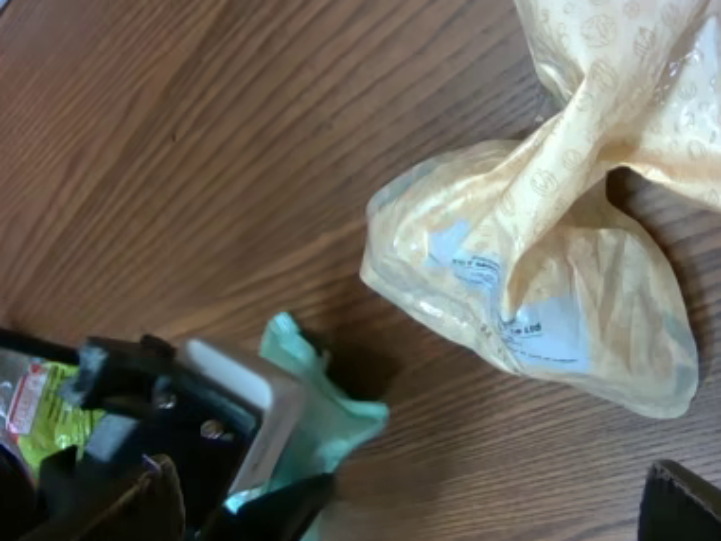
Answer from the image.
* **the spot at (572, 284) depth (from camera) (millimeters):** 184
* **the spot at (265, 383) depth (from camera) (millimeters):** 211
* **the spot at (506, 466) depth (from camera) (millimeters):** 274
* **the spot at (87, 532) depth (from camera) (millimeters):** 74
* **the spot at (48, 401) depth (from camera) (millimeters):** 434
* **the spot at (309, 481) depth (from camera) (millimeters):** 279
